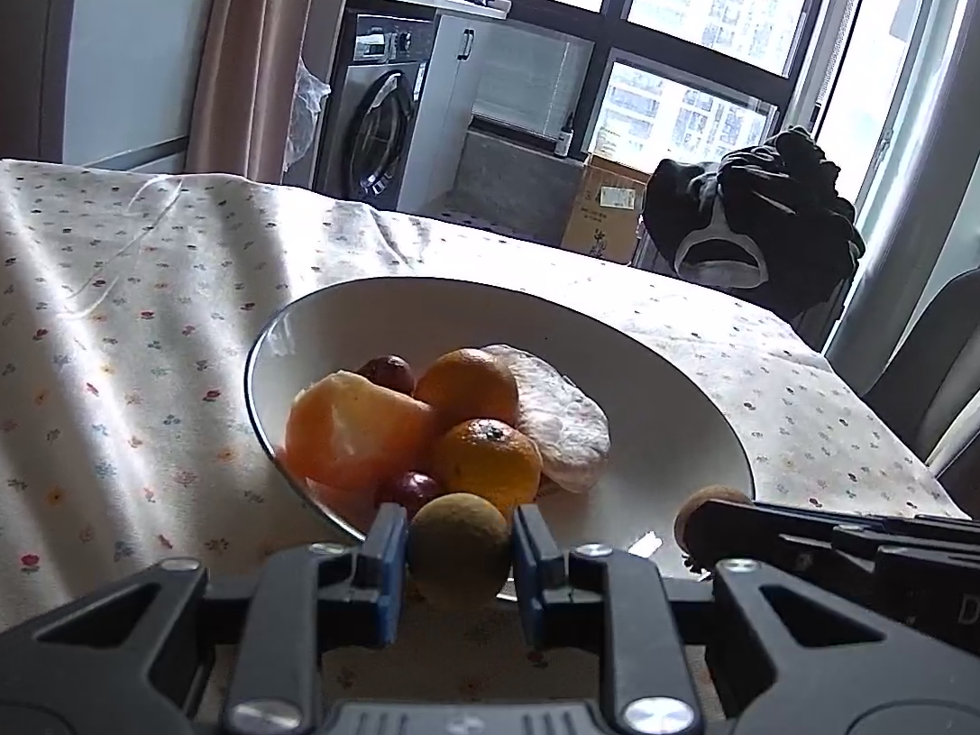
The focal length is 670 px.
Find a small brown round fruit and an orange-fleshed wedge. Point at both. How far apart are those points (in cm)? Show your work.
Small brown round fruit: at (457, 546), depth ≈ 12.9 cm
Orange-fleshed wedge: at (357, 434), depth ≈ 20.4 cm
Difference across the image ≈ 3.4 cm
Depth difference = 20.4 - 12.9 = 7.5 cm
Straight-line distance = √(difference across the image² + depth difference²) = √(3.4² + 7.5²) = 8.2 cm
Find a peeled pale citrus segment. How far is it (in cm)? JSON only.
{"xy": [561, 422], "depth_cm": 27.3}
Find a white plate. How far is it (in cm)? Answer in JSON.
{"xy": [649, 382], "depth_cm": 31.6}
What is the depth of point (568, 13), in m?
2.497
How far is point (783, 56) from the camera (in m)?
2.280
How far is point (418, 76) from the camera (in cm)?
199.2
